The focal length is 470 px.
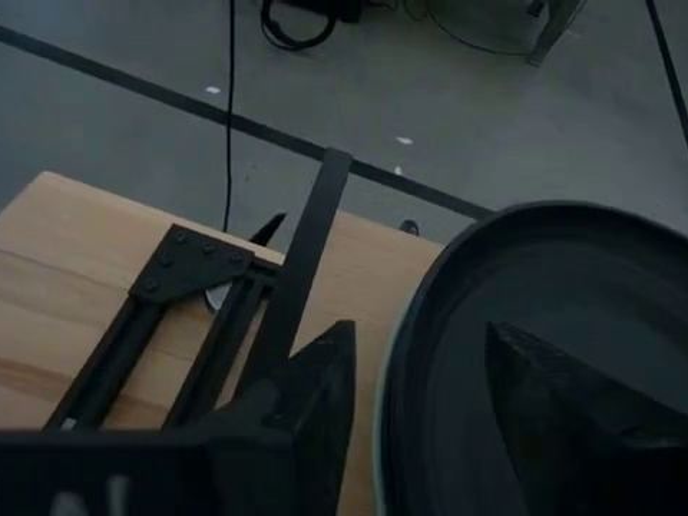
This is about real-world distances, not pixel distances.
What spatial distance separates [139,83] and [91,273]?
5.114 ft

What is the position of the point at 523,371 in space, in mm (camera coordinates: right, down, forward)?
(32, 20, 80)

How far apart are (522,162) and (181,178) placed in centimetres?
132.6

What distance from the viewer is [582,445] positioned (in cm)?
6.2

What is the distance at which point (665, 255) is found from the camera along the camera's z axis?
178mm

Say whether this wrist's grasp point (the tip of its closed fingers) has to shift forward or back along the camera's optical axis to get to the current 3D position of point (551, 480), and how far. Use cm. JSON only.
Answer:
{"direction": "back", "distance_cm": 3.7}

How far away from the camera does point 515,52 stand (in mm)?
2398

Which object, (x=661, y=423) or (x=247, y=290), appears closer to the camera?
(x=661, y=423)

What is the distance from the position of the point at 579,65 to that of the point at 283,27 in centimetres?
167.1

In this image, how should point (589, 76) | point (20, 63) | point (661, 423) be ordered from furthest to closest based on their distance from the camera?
point (589, 76), point (20, 63), point (661, 423)

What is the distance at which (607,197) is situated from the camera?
1900 mm

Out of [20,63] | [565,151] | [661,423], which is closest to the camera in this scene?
[661,423]

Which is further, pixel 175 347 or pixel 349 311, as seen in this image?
pixel 349 311

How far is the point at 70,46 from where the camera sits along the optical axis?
168.4 cm

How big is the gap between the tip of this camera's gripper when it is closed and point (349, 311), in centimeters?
23.8

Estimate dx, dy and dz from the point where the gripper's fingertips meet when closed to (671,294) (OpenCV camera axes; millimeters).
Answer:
(111, -6, 66)

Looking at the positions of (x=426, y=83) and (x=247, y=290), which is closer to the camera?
(x=247, y=290)

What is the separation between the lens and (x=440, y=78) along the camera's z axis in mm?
2088

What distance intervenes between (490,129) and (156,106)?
1310 mm

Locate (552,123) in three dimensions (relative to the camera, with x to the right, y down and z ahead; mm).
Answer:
(984, -632, 2110)

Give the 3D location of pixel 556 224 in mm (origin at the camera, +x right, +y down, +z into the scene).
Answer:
(84, -13, 177)

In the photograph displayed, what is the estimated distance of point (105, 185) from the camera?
4.549 feet

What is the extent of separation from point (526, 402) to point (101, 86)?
1.840 meters

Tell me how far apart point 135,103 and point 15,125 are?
0.337 meters

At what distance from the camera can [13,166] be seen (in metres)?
1.366

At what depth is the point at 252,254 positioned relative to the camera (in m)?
0.340

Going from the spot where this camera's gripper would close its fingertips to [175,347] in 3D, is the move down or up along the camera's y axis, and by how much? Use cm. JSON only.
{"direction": "down", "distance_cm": 3.7}
